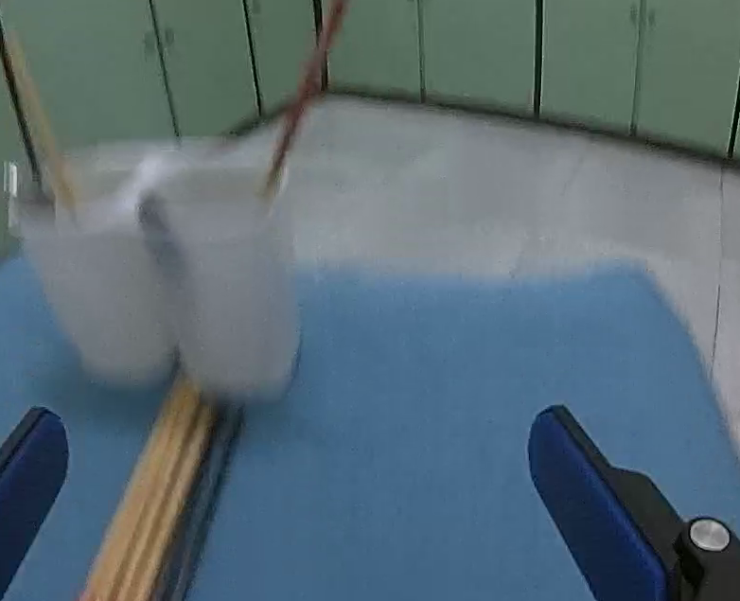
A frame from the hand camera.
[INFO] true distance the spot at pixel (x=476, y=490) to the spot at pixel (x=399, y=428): 6 cm
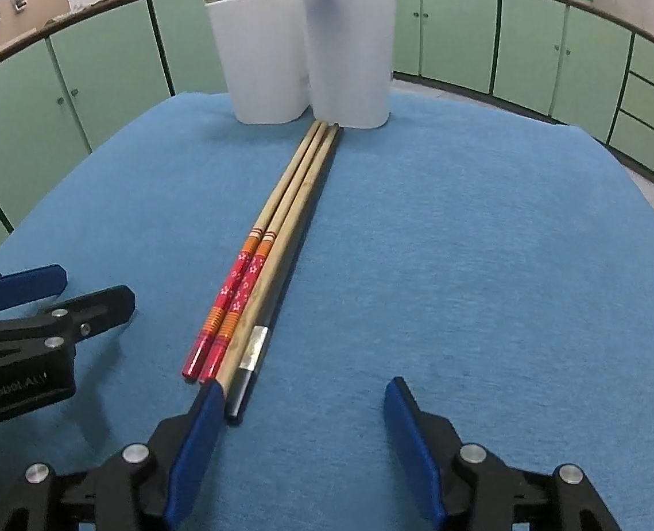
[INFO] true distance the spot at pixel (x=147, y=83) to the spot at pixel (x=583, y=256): 154 cm
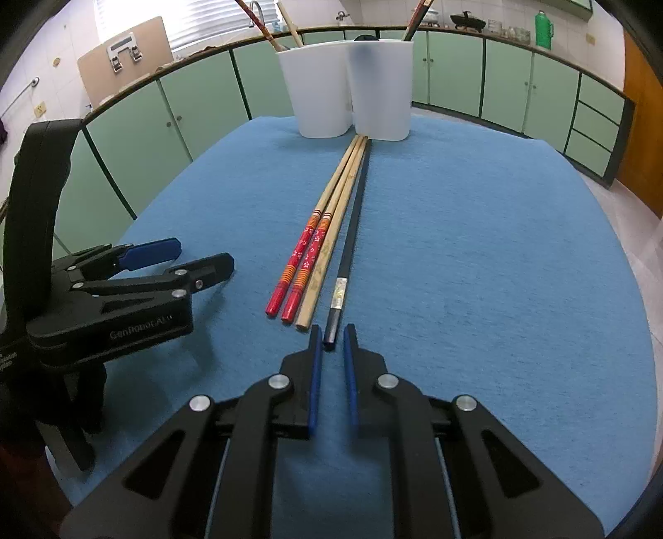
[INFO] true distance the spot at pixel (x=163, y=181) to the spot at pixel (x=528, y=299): 151 cm
